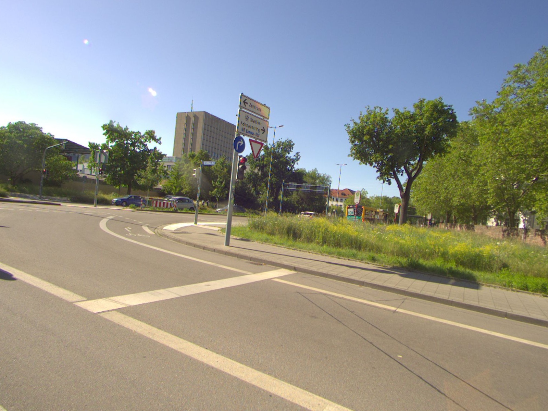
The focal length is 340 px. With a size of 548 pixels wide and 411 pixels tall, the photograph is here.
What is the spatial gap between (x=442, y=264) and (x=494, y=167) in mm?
29194

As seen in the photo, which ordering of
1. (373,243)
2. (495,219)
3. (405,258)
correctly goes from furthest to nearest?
(495,219)
(373,243)
(405,258)

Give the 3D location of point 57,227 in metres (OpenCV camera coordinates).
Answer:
(-7.90, 0.78, 12.10)

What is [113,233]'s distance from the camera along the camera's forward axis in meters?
12.7

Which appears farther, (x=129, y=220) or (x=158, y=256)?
(x=129, y=220)

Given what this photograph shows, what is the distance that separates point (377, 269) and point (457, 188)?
1462 inches

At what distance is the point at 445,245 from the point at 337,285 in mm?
6113

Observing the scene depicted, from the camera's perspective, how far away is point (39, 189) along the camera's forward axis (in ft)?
138

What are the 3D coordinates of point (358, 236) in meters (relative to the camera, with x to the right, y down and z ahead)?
(3.48, 1.24, 14.03)

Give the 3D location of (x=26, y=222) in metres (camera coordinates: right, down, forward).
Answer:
(-9.32, 0.60, 12.47)

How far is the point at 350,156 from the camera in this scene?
2717 centimetres

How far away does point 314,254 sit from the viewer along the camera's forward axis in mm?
12445

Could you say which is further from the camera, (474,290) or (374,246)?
(374,246)

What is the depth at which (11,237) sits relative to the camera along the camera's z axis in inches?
351

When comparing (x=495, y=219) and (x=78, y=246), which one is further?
(x=495, y=219)

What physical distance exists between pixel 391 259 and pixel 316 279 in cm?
412

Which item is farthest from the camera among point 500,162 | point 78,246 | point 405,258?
point 500,162

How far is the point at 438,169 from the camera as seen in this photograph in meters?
53.4

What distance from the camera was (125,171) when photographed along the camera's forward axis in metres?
49.1

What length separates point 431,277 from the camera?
10283 millimetres

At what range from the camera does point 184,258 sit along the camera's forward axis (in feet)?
30.4

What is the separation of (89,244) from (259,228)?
26.7ft

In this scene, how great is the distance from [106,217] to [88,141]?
3864 cm
